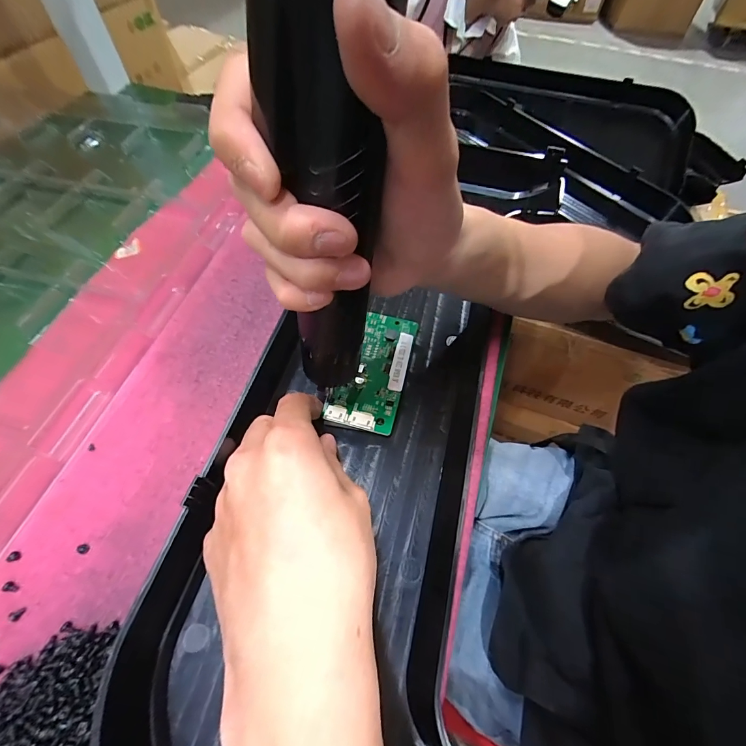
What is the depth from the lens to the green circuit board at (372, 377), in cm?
26.5
